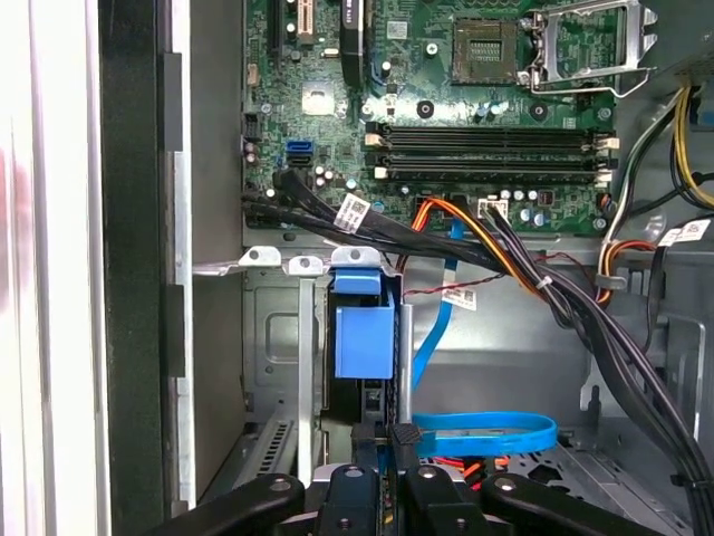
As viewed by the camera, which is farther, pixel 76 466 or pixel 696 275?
pixel 76 466

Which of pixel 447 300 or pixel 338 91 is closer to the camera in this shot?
pixel 447 300

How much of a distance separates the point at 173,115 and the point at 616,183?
0.938 ft

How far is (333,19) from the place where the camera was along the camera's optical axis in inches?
11.47

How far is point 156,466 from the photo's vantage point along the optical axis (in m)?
0.149

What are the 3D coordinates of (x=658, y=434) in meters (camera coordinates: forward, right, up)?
(0.194, 0.135, -0.072)

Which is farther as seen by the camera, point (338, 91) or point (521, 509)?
point (338, 91)

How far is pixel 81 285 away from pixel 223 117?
17.7 centimetres

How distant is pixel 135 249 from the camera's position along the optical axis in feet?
0.472

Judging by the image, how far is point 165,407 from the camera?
0.150 m

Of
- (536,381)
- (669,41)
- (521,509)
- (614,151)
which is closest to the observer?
(521,509)

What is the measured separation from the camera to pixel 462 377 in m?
0.324

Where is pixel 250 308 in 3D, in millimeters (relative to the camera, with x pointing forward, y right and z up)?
(315, -74, -25)

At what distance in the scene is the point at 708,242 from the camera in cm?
23.1

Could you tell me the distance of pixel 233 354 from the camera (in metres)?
0.288

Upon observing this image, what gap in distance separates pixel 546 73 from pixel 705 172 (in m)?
0.135

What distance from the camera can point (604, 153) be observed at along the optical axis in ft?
0.954

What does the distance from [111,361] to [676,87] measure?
351mm

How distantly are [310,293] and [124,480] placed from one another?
0.294 feet

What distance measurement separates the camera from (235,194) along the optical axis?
0.899ft

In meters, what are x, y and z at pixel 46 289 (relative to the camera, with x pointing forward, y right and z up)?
(0.325, -0.228, -0.012)

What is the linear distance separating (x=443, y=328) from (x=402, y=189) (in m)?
0.095

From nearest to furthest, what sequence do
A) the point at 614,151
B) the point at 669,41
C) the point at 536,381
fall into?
the point at 669,41 → the point at 614,151 → the point at 536,381
